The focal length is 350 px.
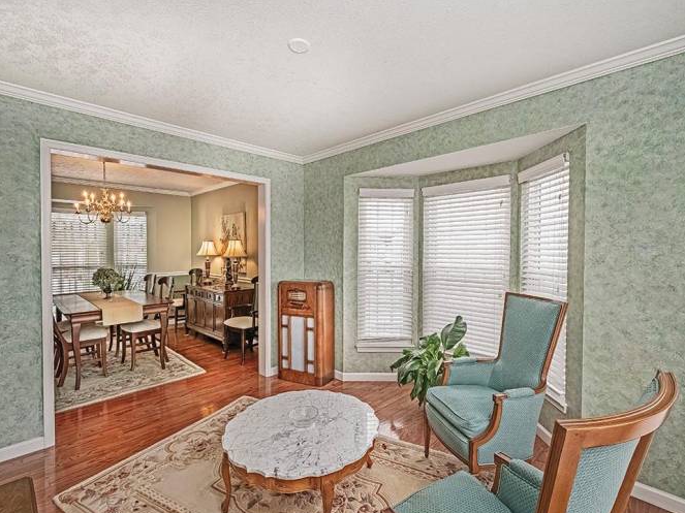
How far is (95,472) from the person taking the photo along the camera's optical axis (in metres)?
2.40

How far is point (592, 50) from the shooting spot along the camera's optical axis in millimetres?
2060

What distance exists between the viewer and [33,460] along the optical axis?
2.57 metres

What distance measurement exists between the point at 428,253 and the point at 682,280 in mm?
2202

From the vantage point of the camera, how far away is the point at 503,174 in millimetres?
3342

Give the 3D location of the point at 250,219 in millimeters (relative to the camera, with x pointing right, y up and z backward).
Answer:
(-1509, 611, -5815)

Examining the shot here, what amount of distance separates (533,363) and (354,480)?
1.41 meters

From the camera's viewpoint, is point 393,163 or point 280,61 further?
point 393,163

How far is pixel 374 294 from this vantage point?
4050mm

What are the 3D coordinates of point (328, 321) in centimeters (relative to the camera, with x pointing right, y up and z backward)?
(-16, -74, -401)

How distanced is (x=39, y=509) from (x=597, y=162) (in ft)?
13.0

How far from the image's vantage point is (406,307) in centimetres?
403

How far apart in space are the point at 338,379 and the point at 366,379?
0.32 m

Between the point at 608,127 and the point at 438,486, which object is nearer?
the point at 438,486

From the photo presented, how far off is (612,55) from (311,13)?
1814 mm

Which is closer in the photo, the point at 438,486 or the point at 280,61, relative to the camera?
the point at 438,486

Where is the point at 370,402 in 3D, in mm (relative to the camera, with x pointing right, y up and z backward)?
(275, -1433, -3482)

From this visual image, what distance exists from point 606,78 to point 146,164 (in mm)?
3637

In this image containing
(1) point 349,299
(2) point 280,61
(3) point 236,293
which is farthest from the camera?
(3) point 236,293

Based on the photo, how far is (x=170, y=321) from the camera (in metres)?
6.89

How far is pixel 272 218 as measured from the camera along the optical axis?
13.7 feet

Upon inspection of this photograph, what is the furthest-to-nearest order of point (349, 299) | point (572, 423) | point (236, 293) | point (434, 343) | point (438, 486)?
1. point (236, 293)
2. point (349, 299)
3. point (434, 343)
4. point (438, 486)
5. point (572, 423)

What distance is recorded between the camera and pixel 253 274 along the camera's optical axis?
581 centimetres
